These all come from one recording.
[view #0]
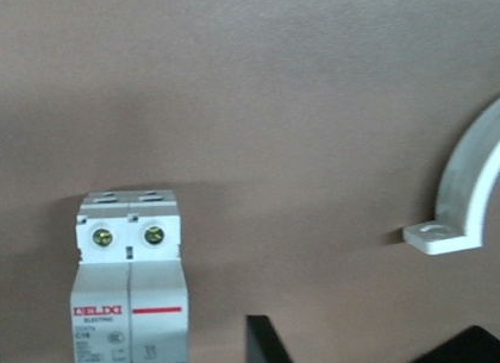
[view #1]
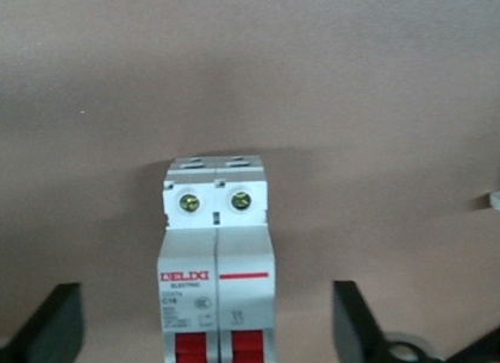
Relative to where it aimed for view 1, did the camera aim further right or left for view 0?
right
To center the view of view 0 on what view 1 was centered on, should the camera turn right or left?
left
